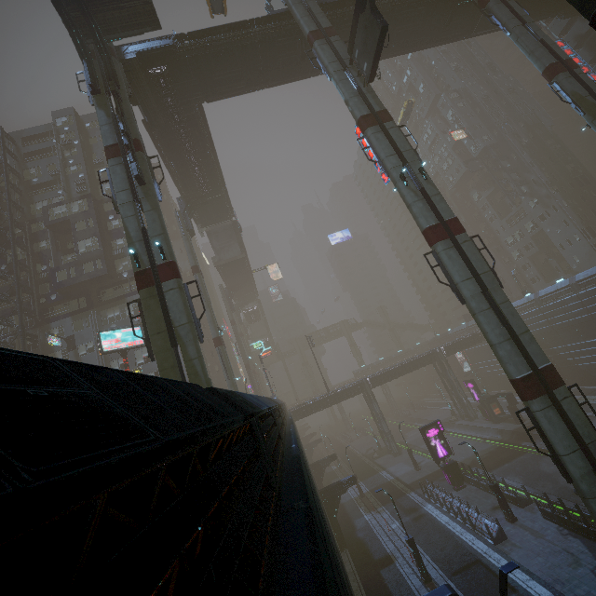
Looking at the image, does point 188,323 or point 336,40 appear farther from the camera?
point 336,40

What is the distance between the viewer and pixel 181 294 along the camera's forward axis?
603 inches

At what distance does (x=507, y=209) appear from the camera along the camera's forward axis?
60.8 m

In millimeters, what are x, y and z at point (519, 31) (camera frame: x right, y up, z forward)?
(17209, 20760, 23188)

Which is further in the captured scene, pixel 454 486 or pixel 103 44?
pixel 454 486

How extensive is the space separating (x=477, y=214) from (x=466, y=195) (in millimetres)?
5215

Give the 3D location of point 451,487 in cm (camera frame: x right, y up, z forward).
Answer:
(1502, -1858, 2922)

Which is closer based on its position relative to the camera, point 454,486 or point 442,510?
point 442,510

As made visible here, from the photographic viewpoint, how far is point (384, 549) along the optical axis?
23859 millimetres

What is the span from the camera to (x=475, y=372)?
61344mm

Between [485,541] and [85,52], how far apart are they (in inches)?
1669

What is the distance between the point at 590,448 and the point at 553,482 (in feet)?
56.1

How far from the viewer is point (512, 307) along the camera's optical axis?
617 inches

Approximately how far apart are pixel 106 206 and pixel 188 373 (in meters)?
36.2

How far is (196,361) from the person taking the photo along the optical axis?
563 inches

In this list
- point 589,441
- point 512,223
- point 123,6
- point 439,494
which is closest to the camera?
point 589,441

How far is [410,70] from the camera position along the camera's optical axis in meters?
68.9

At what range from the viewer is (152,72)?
24.2 m

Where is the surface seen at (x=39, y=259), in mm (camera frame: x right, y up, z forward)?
(-31815, 4758, 36688)

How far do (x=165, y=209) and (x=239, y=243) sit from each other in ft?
96.9

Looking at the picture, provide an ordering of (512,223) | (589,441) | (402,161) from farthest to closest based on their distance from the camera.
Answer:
1. (512,223)
2. (402,161)
3. (589,441)

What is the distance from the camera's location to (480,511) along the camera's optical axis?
2361cm

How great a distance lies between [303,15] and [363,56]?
810 cm
